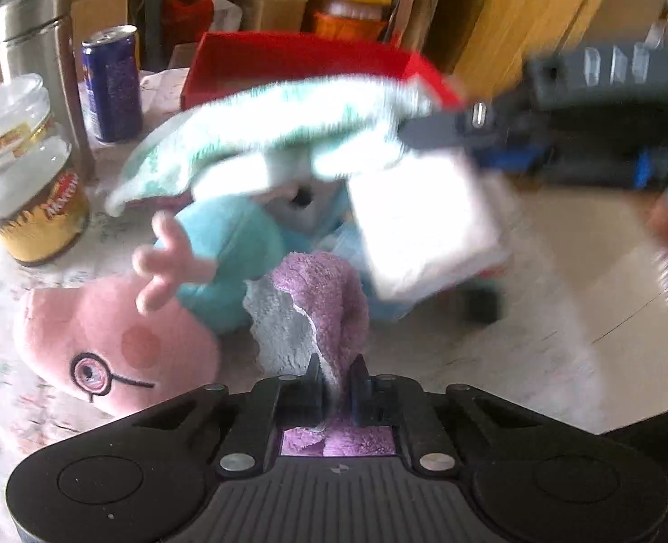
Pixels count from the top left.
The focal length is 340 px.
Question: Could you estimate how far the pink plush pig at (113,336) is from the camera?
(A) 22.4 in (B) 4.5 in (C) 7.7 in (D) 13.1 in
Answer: (B)

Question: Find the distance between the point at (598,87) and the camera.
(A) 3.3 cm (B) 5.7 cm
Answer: (B)

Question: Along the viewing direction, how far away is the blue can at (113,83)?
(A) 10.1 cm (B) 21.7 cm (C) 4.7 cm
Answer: (B)

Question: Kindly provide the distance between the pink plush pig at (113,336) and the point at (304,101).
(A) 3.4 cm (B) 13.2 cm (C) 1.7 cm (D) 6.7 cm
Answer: (B)

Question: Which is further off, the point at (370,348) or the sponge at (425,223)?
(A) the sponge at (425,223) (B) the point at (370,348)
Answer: (B)

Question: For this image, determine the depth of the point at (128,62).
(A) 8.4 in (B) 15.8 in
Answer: (A)

